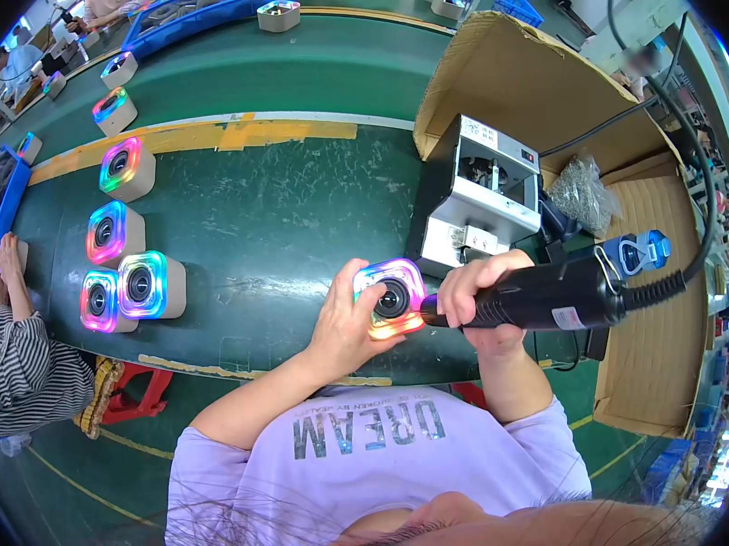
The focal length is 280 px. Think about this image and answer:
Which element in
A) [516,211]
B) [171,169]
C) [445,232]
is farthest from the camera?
[171,169]

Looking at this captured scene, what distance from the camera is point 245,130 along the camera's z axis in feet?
1.314

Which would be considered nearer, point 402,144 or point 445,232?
point 445,232

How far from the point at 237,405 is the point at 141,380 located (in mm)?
762

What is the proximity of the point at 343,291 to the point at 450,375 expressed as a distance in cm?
22.1

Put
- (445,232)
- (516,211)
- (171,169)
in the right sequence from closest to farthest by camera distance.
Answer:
(516,211)
(445,232)
(171,169)

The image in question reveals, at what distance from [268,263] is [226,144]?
224 millimetres

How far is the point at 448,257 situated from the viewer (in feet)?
1.099

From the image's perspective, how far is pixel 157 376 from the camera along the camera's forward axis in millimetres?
758

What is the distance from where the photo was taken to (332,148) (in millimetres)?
418

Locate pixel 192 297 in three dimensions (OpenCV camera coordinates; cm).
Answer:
(-25.1, 3.4, 35.3)

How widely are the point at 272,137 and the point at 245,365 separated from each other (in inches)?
14.04

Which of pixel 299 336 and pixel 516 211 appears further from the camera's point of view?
pixel 299 336

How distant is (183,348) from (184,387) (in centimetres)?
79.0

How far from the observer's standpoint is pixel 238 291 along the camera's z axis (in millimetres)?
366

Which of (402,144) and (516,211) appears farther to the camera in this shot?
(402,144)

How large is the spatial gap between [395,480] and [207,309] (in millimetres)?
326

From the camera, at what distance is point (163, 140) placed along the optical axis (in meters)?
0.373

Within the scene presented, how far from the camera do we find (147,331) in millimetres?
334

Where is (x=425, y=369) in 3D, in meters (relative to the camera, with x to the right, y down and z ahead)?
(0.090, 0.140, 0.388)

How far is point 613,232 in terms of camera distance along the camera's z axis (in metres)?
0.467

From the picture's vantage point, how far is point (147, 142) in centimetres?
36.7

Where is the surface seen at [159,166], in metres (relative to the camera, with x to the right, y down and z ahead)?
(-0.361, -0.192, 0.372)
